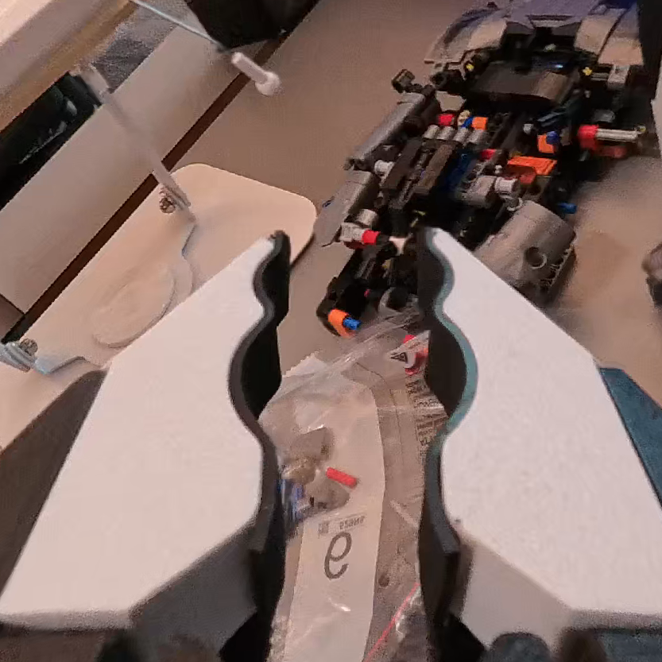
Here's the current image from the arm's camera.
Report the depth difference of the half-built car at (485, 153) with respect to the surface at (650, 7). I'd say 6.5 cm.
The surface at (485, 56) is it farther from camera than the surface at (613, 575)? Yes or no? Yes
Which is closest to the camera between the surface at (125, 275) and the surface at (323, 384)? The surface at (323, 384), it seems.
